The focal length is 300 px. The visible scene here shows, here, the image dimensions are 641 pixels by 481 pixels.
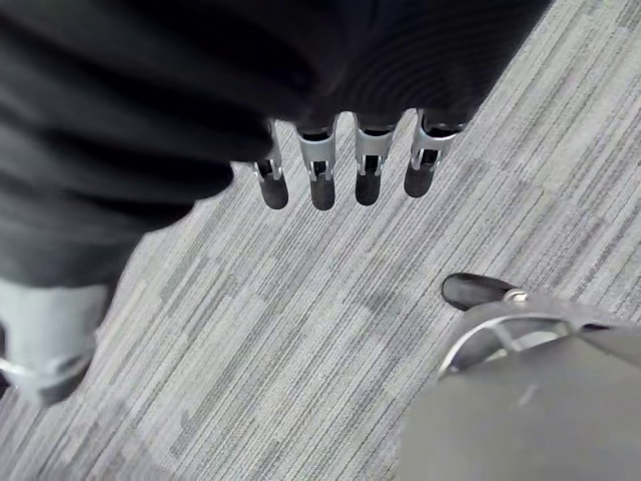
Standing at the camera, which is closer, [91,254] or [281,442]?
[91,254]

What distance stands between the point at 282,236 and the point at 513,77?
511 millimetres

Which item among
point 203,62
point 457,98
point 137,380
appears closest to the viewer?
point 203,62

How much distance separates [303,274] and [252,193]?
0.705 feet

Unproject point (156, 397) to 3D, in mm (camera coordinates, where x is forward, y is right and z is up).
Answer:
(682, -350, -325)

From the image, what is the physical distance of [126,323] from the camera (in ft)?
2.38

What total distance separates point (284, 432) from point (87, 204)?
640mm

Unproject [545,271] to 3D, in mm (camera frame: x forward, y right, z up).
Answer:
(503, 383, -31)

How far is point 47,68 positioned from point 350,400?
609mm

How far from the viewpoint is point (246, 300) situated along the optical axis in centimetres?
64.2

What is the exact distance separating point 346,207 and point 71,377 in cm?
52.5

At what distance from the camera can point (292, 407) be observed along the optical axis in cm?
59.2

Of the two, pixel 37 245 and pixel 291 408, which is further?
pixel 291 408

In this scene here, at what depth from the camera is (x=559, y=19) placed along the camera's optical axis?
0.54m

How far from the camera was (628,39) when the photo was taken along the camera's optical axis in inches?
19.88

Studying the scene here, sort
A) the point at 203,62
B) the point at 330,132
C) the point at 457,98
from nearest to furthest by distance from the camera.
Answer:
1. the point at 203,62
2. the point at 457,98
3. the point at 330,132

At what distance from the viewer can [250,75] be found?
57 millimetres

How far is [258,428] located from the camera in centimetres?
60.7

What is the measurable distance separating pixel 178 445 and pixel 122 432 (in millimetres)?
154

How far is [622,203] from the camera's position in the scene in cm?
48.7

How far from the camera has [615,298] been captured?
1.550 ft

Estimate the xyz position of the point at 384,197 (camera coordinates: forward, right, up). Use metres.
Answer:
(0.581, 0.135, 0.103)

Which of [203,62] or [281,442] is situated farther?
[281,442]
